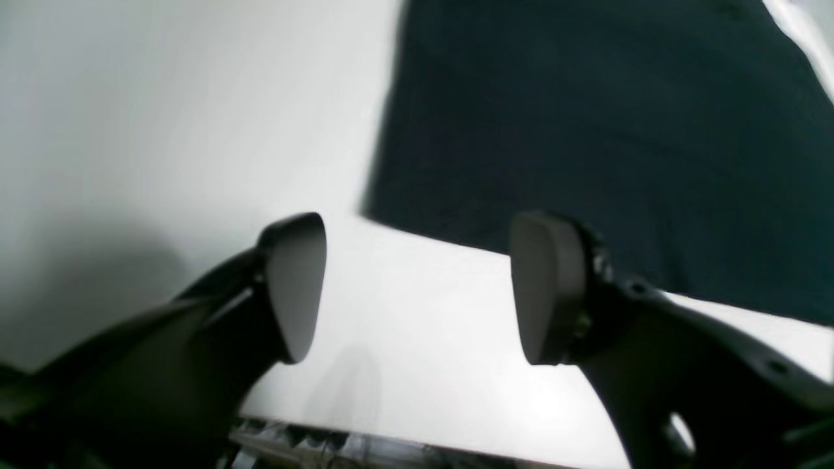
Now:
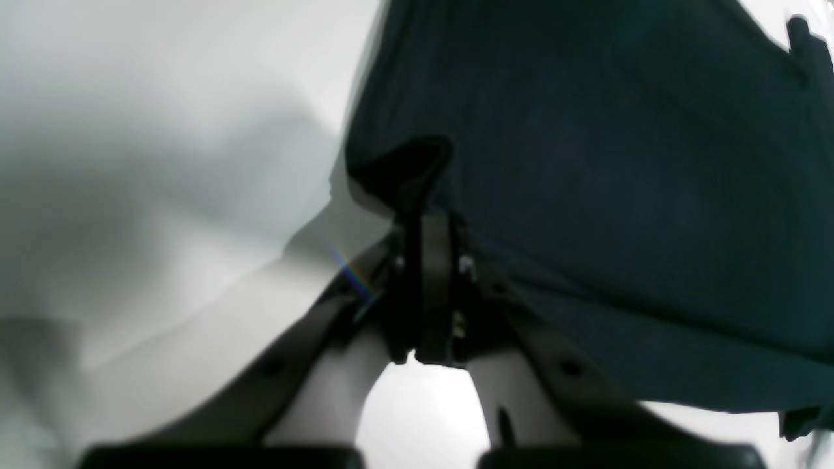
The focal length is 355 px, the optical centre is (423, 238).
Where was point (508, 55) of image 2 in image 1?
[507, 28]
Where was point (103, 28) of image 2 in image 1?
[238, 25]
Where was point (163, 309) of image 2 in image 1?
[269, 190]
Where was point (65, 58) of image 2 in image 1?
[214, 41]
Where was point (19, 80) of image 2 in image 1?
[186, 52]
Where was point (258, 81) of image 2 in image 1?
[333, 51]
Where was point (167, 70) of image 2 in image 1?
[275, 46]
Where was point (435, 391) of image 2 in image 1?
[489, 270]
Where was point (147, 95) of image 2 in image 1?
[263, 60]
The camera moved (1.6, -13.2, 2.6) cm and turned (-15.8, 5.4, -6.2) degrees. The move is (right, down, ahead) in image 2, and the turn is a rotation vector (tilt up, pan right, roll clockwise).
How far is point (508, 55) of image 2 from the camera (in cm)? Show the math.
Match in image 1: (507, 28)
Lens distortion: small
Without the rotation = (507, 28) rotated by (15.8, -5.4, 6.2) degrees = (521, -115)
Parallax in y = -115 − 55 = -170 px
Pixels from centre = -115 − 238 = -353 px
Depth = (focal length × move down − pixels from centre × move ahead) / parallax = (355 × (-13.2) − (-353) × 2.6) / (-170) = (-4686 − (-917.8)) / (-170) = -3768.2 / (-170) = 22.2 cm
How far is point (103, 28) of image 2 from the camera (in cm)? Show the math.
Match in image 1: (238, 25)
Lens distortion: small
Without the rotation = (238, 25) rotated by (15.8, -5.4, 6.2) degrees = (173, -192)
Parallax in y = -192 − 28 = -220 px
Pixels from centre = -192 − 238 = -430 px
Depth = (focal length × move down − pixels from centre × move ahead) / parallax = (355 × (-13.2) − (-430) × 2.6) / (-220) = (-4686 − (-1118)) / (-220) = -3568 / (-220) = 16.2 cm
